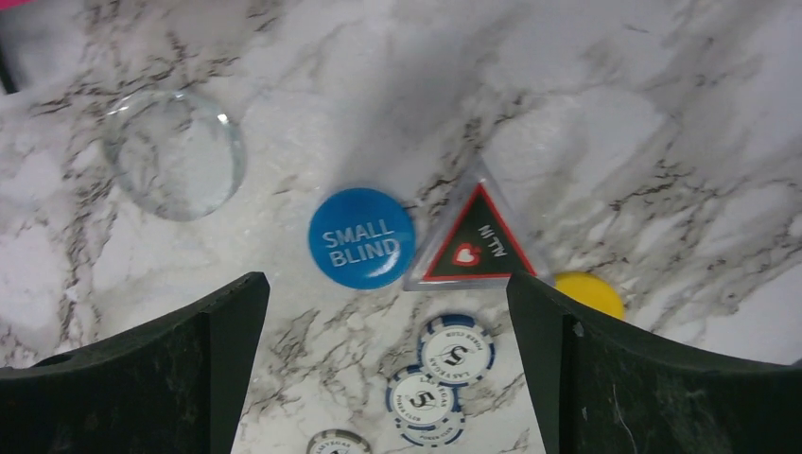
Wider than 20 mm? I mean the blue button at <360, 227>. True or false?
True
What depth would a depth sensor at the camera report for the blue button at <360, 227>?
About 188 mm
